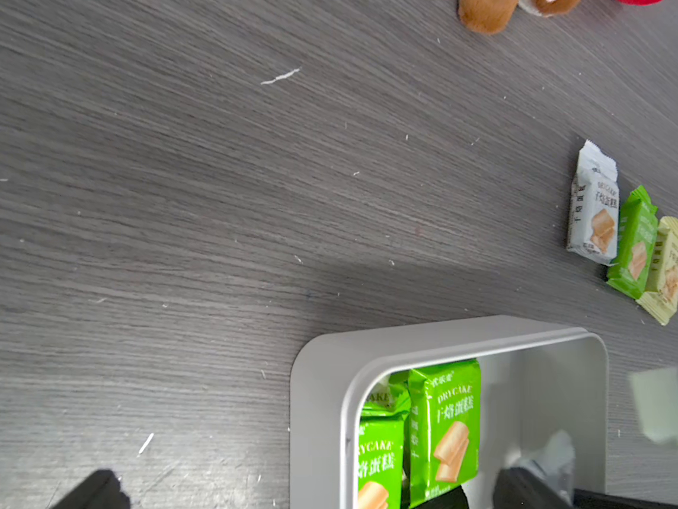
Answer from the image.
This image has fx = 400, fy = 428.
As far as I can tell, pixel 260,339 is 0.194 m from the camera.
When pixel 319,75 and pixel 629,334 are compared by distance to the camera, the closer is pixel 319,75.
In this photo, of pixel 537,47 and pixel 197,254, the one closer to the camera is pixel 197,254.
Between pixel 537,47 and pixel 629,334, the distance is 0.254 m.
The distance from the camera to pixel 661,11 is 0.420 m.
Pixel 282,149 appears at a camera distance of 0.202 m.
